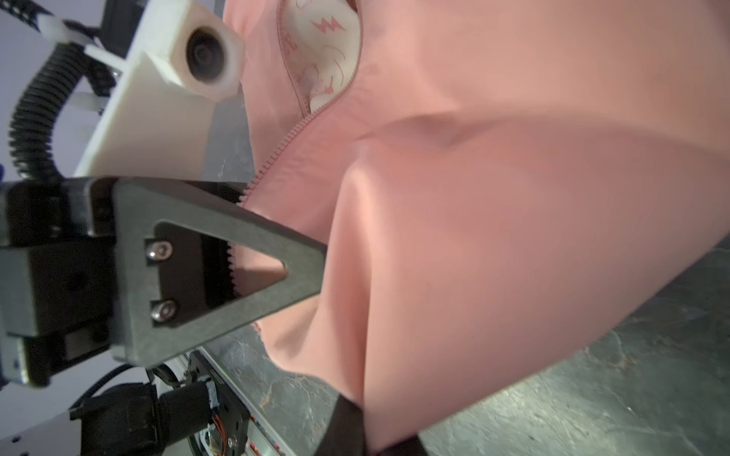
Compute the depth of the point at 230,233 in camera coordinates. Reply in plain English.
About 9.8 cm from the camera.
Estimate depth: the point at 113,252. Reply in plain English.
Estimated at 9.5 cm.
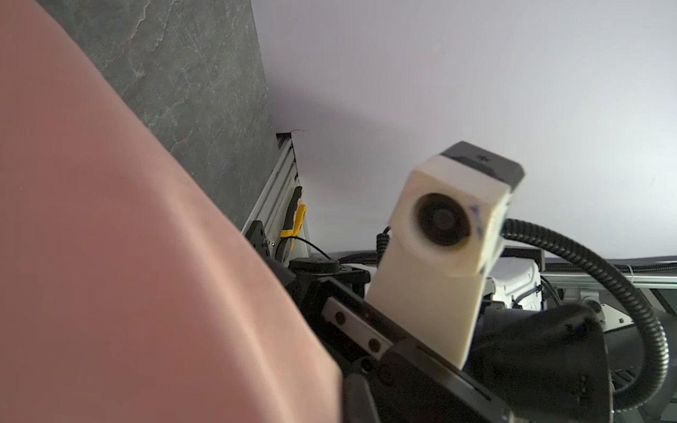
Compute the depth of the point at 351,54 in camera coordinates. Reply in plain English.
About 56.5 cm from the camera.
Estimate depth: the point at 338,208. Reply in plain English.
Estimated at 73.5 cm.
